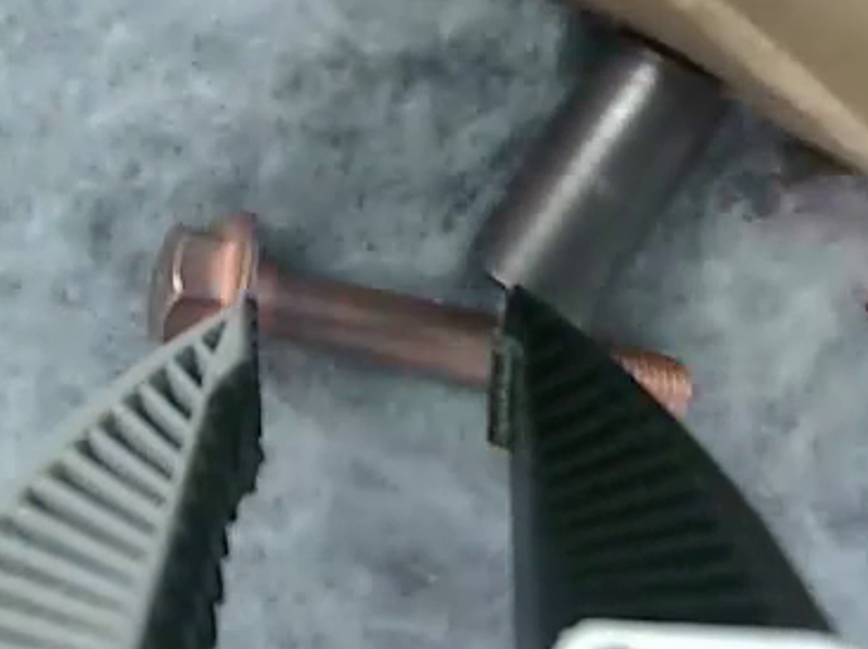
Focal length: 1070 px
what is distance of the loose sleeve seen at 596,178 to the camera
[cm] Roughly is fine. roughly 13 cm
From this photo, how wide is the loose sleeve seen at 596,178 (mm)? roughly 17 mm
